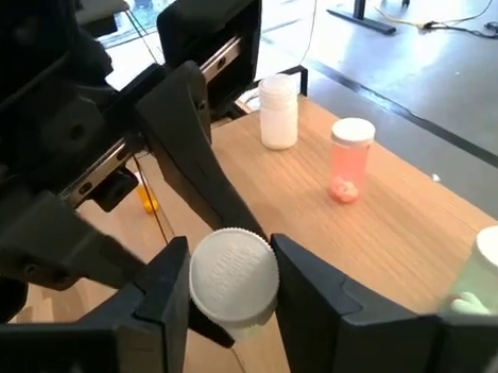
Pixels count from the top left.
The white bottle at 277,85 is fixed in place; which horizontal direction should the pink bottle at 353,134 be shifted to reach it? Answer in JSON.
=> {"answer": "left"}
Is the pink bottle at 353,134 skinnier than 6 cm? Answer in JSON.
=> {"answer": true}
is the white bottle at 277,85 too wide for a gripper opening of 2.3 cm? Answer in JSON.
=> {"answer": true}
